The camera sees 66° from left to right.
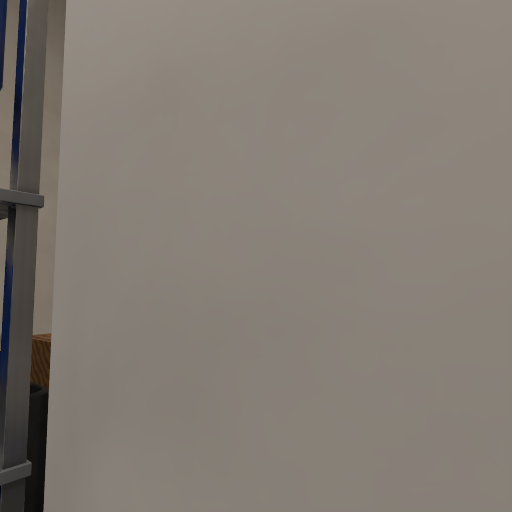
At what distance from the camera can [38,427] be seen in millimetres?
833

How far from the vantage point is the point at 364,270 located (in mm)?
177

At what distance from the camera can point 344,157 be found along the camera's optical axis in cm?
18.7

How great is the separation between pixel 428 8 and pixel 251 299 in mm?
158

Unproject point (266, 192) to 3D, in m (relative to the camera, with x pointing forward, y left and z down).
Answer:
(0.216, -0.006, -0.035)

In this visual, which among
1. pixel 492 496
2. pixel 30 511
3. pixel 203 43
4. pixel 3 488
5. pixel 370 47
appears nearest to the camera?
pixel 492 496

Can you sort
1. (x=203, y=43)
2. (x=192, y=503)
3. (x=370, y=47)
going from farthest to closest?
(x=203, y=43), (x=192, y=503), (x=370, y=47)

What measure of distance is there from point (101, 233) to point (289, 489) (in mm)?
236

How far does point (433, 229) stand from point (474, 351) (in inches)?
1.94

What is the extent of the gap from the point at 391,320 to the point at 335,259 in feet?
0.12

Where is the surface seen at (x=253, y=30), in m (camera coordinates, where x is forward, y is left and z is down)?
(0.230, 0.001, -0.132)

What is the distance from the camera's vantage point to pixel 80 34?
37.2cm

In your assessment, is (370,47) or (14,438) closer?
(370,47)

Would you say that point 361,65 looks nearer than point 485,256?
No

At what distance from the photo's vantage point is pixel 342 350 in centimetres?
18.1

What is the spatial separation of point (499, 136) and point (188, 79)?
0.20 m

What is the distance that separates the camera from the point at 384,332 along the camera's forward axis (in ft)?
0.56

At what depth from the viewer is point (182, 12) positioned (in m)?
0.27

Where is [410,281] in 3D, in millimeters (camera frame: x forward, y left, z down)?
(164, -65, 11)

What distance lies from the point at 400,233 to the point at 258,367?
0.10m

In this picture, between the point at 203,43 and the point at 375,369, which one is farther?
the point at 203,43

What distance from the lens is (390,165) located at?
173 mm

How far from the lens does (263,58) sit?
0.734 feet
